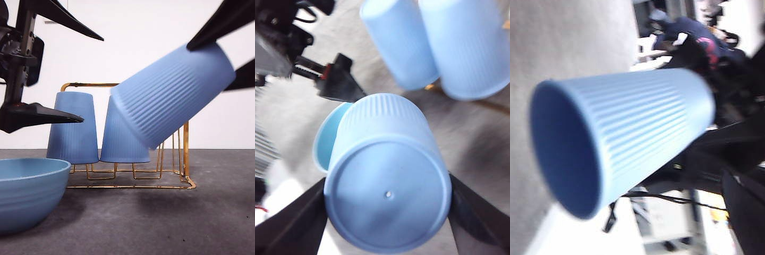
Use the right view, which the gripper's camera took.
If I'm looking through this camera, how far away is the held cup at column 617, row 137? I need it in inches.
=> Around 5.6 inches
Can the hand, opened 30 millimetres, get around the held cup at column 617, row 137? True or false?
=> False
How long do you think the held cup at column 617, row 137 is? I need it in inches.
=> Around 4.1 inches
